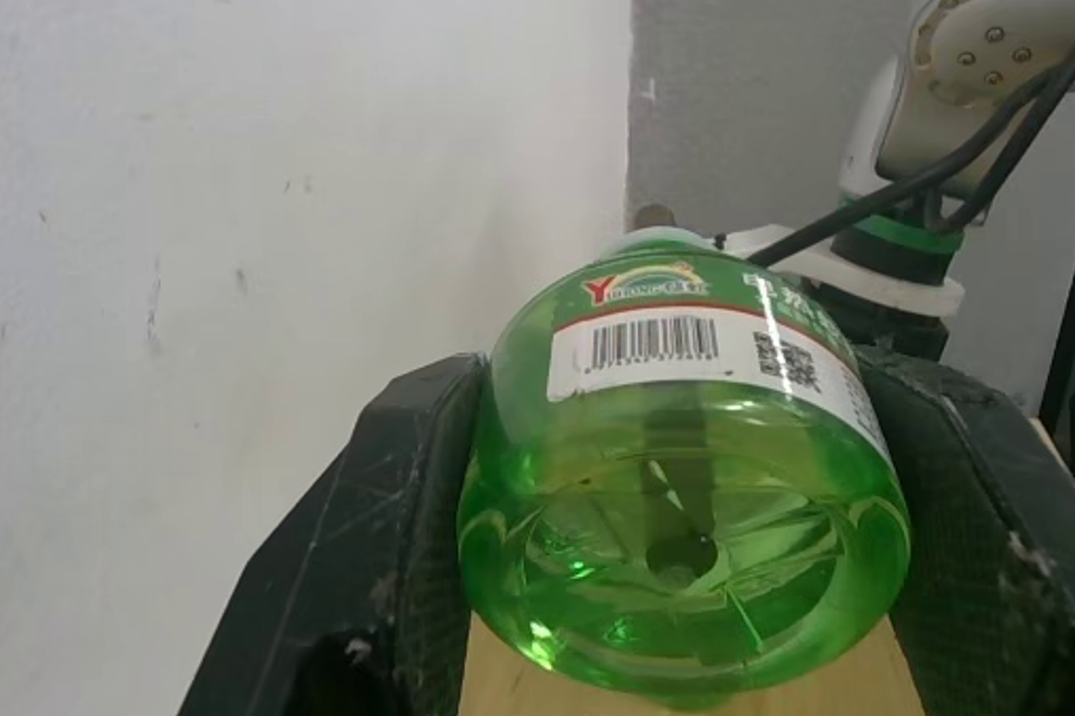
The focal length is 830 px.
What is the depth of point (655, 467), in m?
0.072
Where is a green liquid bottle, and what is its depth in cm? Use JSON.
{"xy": [687, 524], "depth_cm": 7.6}
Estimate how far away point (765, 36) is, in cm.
58.1
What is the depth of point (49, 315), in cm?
16.3
